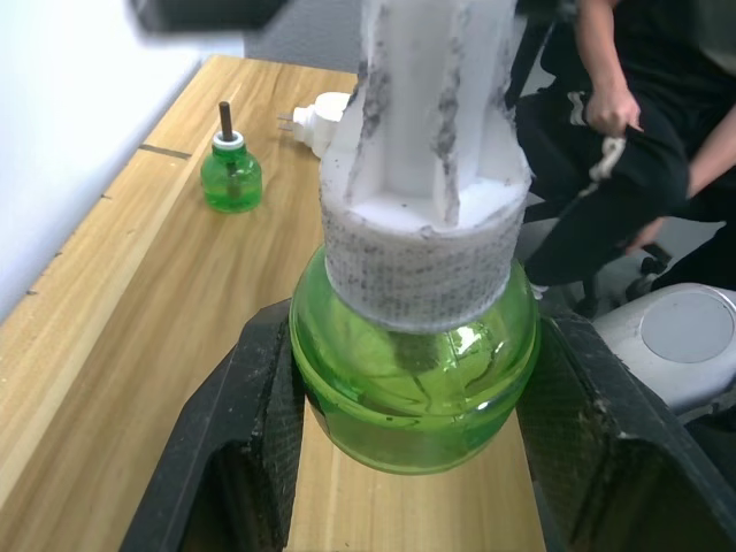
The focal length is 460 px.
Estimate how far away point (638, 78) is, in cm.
89.4
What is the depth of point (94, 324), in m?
0.232
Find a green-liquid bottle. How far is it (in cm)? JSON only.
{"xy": [409, 403], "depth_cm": 6.6}
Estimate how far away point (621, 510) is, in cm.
6.1
